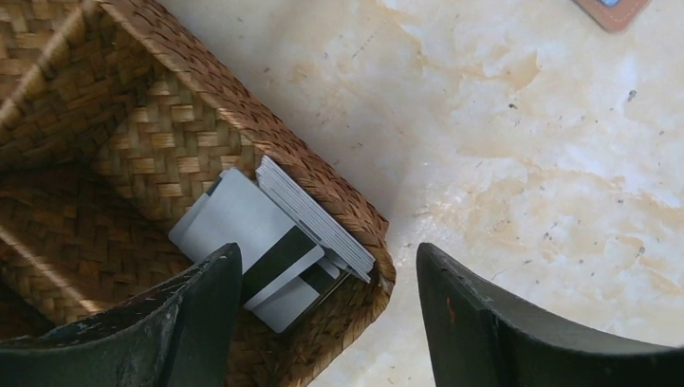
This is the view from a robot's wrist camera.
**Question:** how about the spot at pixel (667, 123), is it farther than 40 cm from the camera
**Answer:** nope

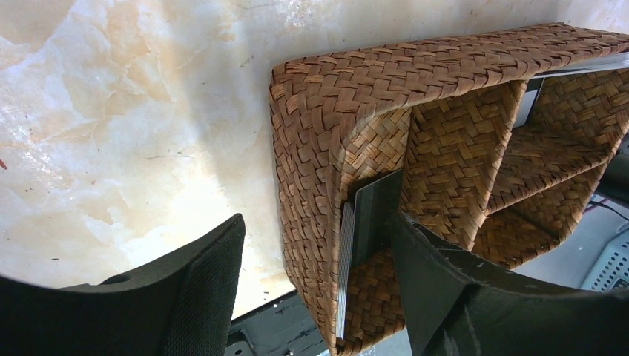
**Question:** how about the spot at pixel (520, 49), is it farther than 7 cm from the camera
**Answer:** yep

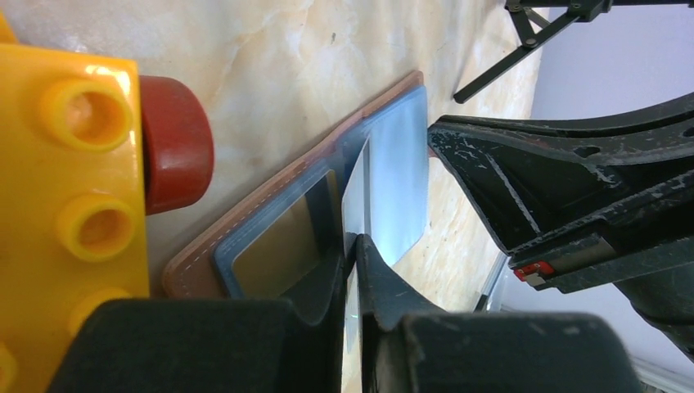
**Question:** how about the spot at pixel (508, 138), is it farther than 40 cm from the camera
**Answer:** nope

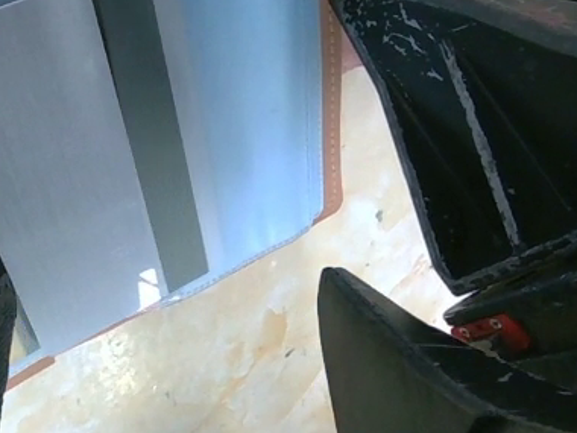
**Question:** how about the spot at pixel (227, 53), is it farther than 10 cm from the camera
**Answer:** yep

